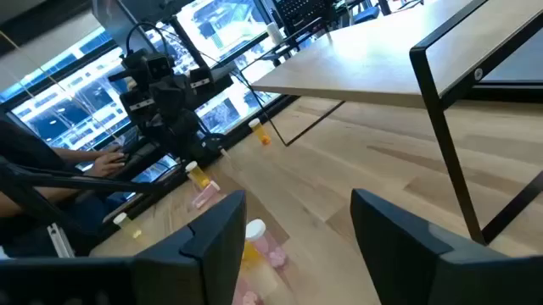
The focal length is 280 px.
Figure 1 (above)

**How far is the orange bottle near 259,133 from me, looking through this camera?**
66.6 centimetres.

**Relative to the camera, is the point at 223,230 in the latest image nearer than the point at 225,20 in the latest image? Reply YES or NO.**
YES.

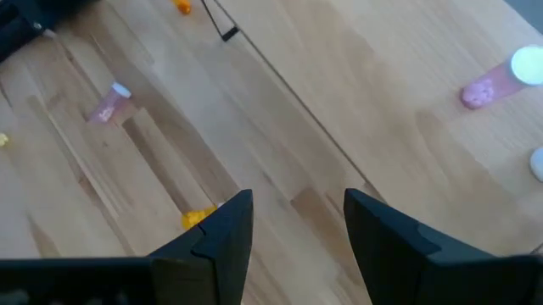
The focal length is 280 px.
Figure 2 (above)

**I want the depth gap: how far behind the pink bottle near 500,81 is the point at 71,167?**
23.0 centimetres.

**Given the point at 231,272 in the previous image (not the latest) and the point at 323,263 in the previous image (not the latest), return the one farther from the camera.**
The point at 323,263 in the previous image (not the latest).

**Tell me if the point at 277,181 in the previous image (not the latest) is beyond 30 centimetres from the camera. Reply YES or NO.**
YES.

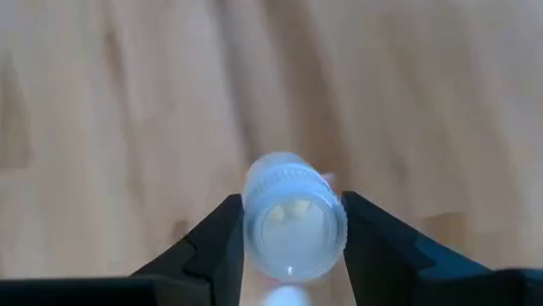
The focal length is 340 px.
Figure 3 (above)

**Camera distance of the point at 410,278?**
6.2 centimetres.

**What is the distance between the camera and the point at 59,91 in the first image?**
295.8 centimetres.

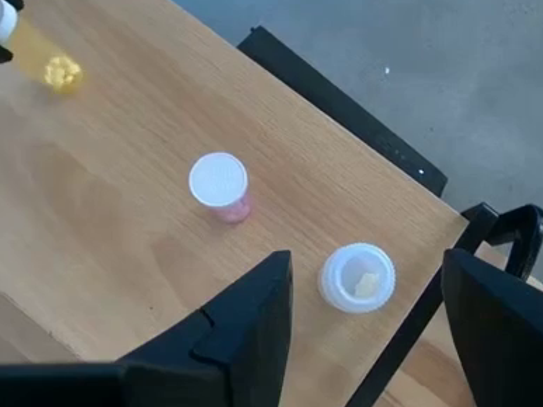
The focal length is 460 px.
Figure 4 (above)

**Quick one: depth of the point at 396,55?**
135.3 centimetres.

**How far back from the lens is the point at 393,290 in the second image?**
7.1 centimetres.

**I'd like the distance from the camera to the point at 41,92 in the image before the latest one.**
29.1 centimetres.

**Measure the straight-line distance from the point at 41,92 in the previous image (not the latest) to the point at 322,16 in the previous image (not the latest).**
26.1 centimetres.

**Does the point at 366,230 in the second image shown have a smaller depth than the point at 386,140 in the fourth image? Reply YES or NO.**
YES.

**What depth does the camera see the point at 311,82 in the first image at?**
33.5 centimetres.

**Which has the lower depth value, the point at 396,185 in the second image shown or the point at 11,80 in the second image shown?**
The point at 396,185 in the second image shown.

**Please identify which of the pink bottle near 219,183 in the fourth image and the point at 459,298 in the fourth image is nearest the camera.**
The point at 459,298 in the fourth image.

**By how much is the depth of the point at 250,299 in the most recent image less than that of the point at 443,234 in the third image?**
20.0 centimetres.

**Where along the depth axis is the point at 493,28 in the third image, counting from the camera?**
30.4 centimetres.

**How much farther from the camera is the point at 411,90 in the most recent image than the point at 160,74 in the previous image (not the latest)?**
103.2 centimetres.

